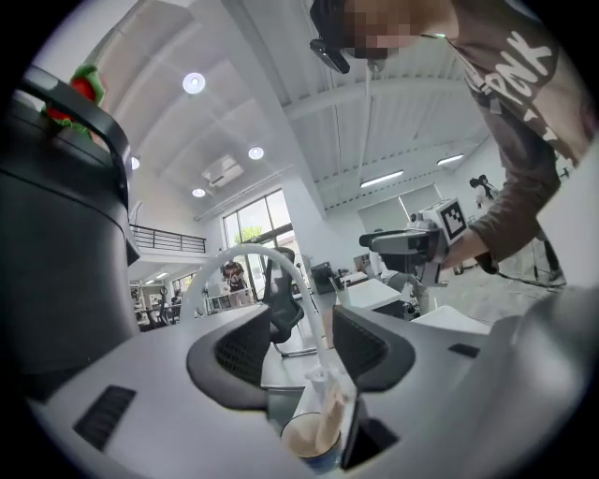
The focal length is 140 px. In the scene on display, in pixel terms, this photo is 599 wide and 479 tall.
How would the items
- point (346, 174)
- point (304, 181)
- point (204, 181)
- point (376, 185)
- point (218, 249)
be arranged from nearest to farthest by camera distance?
point (304, 181) < point (346, 174) < point (376, 185) < point (204, 181) < point (218, 249)

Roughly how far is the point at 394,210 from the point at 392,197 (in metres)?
0.486

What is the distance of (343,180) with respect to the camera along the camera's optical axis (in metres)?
3.067

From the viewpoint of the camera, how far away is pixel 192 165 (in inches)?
178.29

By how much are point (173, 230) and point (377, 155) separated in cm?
768.9

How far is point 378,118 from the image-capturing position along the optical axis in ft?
5.522

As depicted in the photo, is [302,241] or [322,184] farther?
[302,241]

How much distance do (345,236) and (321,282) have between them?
176.5 cm

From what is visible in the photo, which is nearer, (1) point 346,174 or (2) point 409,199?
(1) point 346,174

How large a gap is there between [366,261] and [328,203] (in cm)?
223.8

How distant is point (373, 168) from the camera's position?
2.962 meters

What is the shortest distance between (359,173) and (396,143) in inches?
41.08

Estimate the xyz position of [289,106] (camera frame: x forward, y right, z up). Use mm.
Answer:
(1298, -128, 1539)

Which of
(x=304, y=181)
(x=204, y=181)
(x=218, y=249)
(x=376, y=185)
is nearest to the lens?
(x=304, y=181)

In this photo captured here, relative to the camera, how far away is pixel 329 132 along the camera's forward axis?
187.0 cm

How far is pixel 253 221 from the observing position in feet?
19.361

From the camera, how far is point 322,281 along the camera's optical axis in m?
4.155

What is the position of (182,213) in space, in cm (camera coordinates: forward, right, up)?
(545.0, -555.7, 111.2)

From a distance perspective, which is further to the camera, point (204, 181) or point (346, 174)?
point (204, 181)

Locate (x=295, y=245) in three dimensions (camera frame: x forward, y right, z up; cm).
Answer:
(525.3, -19.9, -30.6)

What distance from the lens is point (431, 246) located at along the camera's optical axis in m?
0.206

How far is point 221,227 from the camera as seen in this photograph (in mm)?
6239

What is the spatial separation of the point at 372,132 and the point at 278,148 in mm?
3422
